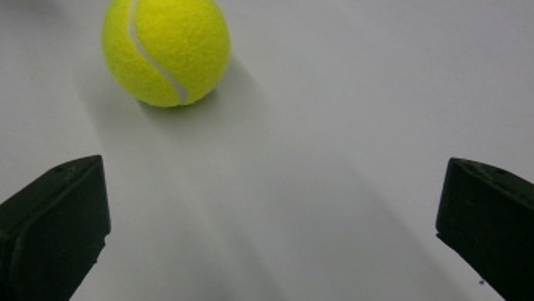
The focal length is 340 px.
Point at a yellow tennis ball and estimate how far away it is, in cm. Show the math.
Pixel: (165, 33)
Edges: (102, 41), (229, 41)
Apparent size = 229 − 102 = 127 px
Actual size ≈ 6.1 cm
Distance from the camera = focal length × actual size ÷ apparent size = 340 × 6.1 ÷ 127 = 16.3 cm
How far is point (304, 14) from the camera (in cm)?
25.8
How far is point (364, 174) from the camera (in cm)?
18.4
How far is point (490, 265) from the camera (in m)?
0.08
